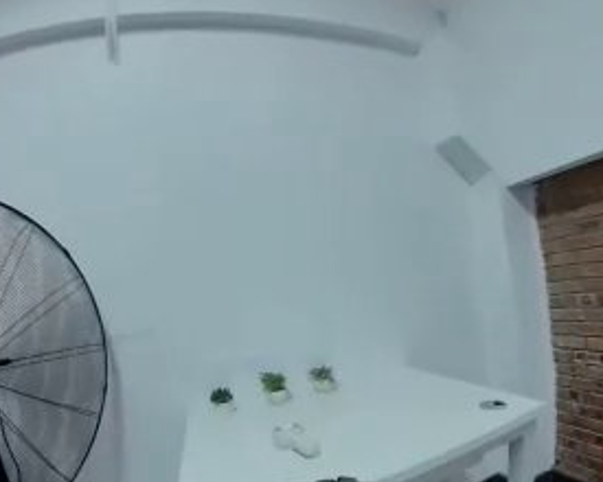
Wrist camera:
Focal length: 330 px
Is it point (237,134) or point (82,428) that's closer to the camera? Point (82,428).
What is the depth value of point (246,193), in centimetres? 109.3 cm.
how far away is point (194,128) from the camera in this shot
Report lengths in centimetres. 109.5 cm.
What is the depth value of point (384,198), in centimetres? 123.3 cm.
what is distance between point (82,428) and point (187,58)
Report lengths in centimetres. 120.5 cm.
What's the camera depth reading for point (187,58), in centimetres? 114.3 cm.
